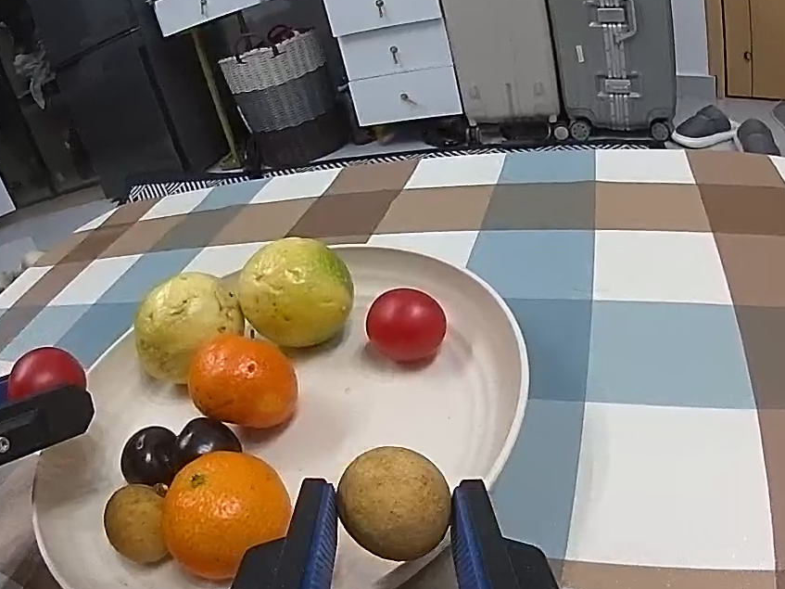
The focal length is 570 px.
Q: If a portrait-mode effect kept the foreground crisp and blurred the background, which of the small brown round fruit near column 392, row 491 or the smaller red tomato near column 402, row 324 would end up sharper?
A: the small brown round fruit
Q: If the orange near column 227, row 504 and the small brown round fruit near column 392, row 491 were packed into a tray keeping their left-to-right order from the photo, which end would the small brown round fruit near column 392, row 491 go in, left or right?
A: right
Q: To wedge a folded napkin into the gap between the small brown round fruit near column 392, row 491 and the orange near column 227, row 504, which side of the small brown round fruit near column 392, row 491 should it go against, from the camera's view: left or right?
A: left
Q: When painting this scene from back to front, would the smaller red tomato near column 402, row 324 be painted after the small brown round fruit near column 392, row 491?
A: no
